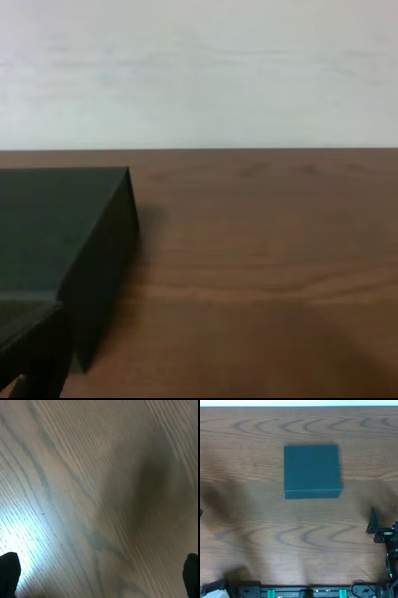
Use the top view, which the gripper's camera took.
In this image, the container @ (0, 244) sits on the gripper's left.
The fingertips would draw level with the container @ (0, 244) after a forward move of 0.156 m.
